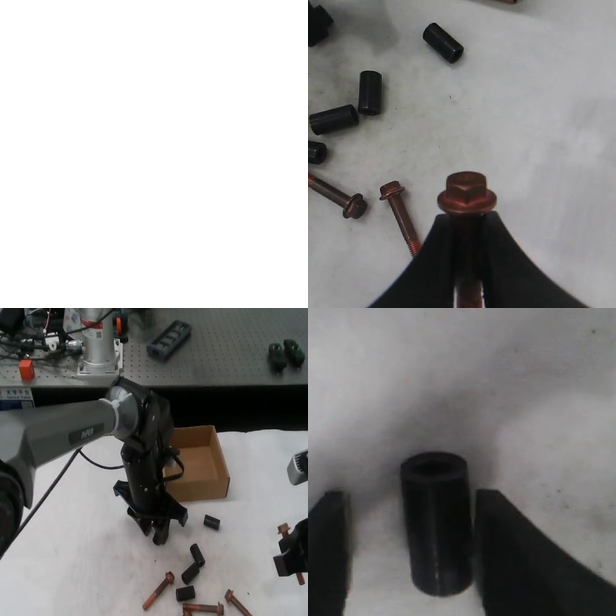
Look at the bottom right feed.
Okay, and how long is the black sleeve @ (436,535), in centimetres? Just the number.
3.8
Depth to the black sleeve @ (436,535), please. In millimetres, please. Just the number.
111
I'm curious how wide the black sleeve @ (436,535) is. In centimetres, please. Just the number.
1.7
